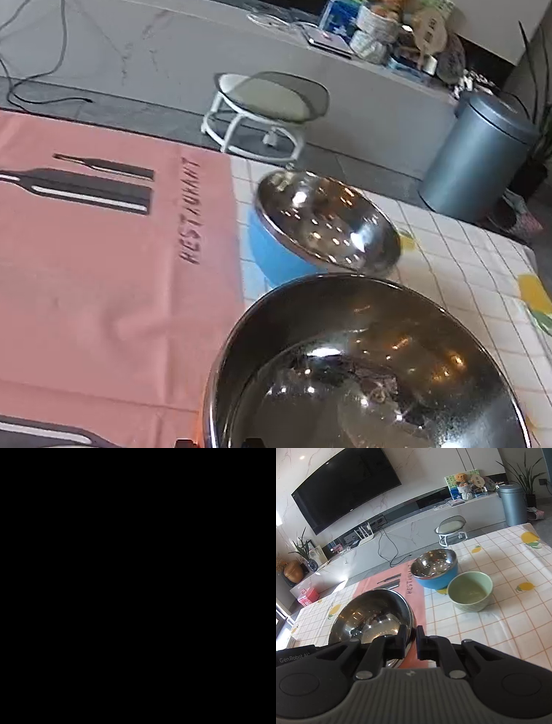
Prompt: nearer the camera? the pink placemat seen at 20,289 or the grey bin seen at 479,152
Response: The pink placemat is nearer the lens.

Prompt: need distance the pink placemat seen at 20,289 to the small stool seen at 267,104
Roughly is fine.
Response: They're about 103 cm apart.

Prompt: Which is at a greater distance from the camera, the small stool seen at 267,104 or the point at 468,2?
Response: I think the point at 468,2.

